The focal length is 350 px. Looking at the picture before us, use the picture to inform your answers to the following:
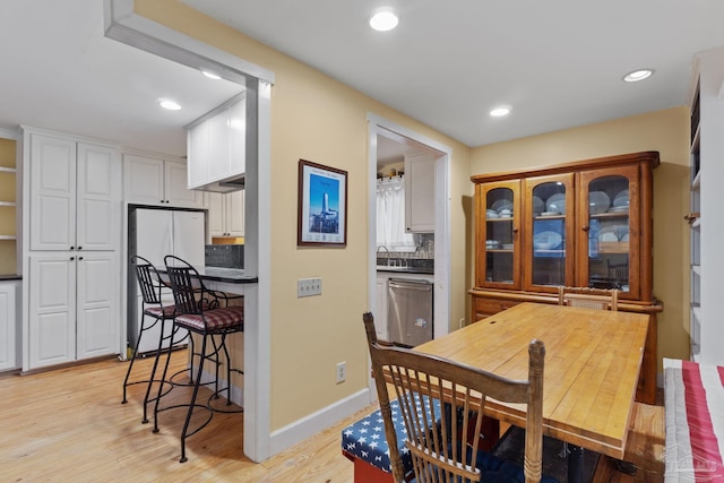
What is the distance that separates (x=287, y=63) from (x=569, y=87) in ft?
6.46

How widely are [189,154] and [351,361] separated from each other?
2.45 m

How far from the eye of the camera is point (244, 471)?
6.15 ft

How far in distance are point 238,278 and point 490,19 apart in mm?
1879

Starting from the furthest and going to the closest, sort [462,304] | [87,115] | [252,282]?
[462,304] → [87,115] → [252,282]

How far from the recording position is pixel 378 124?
2752 millimetres

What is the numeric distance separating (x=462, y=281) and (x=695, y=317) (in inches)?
73.6

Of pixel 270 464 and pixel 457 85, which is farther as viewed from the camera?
pixel 457 85

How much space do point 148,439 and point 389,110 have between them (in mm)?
2873

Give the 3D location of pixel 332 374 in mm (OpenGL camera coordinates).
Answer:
(-204, -908, -2389)

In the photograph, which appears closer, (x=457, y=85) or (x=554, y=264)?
(x=457, y=85)

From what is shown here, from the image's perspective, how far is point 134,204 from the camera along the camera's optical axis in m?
3.94

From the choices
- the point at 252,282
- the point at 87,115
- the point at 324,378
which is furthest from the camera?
the point at 87,115

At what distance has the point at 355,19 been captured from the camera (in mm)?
1766

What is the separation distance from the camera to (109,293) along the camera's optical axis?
3820 mm

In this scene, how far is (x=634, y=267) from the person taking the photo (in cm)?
277

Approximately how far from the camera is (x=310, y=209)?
224 cm

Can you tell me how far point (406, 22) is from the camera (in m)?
1.79

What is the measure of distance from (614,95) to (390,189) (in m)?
2.74

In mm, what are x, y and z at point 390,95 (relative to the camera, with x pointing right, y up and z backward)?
(218, 1104, -2656)

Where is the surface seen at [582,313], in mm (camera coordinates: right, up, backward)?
(1371, -451, -2189)

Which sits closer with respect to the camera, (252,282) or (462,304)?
(252,282)

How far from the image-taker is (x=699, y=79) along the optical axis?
84.0 inches
